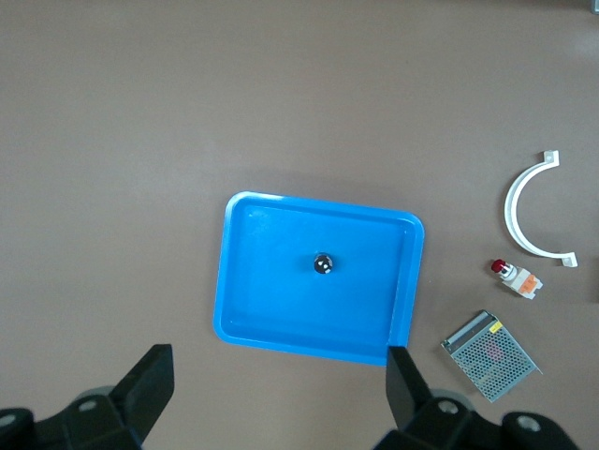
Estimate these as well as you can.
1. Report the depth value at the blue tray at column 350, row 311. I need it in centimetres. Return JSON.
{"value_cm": 64.1}
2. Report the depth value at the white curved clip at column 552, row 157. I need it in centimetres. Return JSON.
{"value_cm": 59.0}
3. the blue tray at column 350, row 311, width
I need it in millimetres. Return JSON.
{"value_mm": 332}
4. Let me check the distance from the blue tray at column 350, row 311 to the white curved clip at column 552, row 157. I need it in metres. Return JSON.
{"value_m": 0.422}
